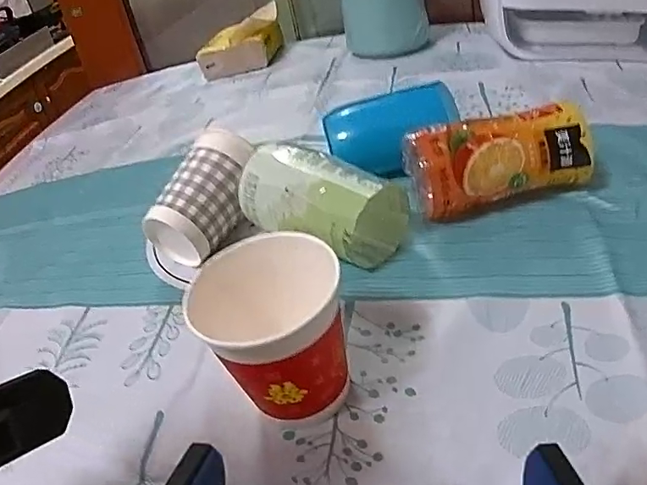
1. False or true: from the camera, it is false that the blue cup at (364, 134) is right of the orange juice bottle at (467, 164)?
true
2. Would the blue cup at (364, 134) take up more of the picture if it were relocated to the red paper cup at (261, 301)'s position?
yes
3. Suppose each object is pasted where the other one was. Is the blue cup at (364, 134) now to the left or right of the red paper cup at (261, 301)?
left
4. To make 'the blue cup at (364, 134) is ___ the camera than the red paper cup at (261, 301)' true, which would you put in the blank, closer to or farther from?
farther from
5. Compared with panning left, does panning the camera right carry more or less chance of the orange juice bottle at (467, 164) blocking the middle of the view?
more
